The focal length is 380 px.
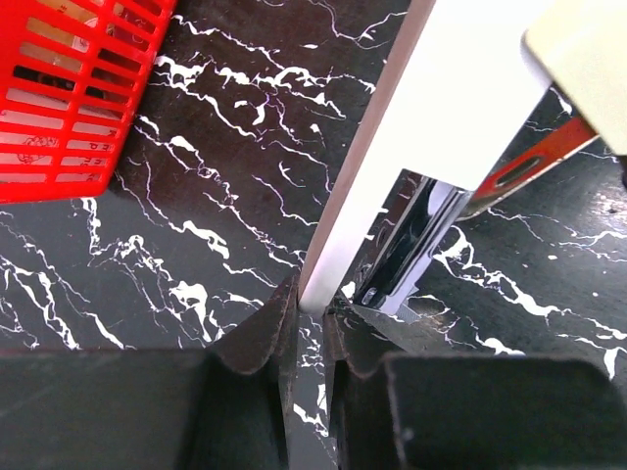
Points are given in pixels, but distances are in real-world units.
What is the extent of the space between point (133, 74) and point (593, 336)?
1.224 ft

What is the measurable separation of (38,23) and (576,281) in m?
0.368

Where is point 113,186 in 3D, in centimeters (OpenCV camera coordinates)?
(-18.9, -4.9, 35.6)

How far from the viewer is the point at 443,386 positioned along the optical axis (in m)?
0.037

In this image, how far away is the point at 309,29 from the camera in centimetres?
27.7

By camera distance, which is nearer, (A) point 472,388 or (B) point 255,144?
(A) point 472,388

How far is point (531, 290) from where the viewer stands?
0.754ft

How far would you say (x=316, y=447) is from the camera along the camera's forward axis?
0.288m

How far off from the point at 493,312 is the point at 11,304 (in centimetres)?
48.9

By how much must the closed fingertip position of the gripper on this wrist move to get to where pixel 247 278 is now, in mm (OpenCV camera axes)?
(-52, 13, 156)

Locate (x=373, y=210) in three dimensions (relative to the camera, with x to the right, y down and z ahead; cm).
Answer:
(1.4, -0.7, 9.1)

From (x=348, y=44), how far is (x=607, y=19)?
8.99 inches

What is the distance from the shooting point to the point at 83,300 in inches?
14.89

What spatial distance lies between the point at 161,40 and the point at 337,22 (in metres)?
0.153

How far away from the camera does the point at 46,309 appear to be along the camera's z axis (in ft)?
1.313

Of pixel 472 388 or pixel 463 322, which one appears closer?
pixel 472 388

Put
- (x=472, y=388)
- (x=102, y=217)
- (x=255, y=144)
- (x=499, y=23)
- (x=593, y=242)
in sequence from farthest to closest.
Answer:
(x=102, y=217) → (x=255, y=144) → (x=593, y=242) → (x=499, y=23) → (x=472, y=388)

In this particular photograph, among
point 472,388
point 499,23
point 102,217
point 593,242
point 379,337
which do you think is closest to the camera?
point 472,388

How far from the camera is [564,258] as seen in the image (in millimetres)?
223

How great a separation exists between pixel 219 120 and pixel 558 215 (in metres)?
0.251

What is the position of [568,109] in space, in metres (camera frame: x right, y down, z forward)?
(0.147, -0.075, 0.218)

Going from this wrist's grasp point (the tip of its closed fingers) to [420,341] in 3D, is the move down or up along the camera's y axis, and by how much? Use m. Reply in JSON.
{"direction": "down", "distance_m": 0.050}

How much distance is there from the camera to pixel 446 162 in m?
0.080

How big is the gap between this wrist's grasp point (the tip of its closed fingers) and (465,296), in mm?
138

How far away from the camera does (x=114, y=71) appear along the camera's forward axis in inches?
11.40

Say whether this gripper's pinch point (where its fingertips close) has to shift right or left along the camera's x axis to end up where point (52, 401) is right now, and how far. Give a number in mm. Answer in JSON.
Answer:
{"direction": "left", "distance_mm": 20}

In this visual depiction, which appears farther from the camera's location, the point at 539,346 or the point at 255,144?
the point at 255,144
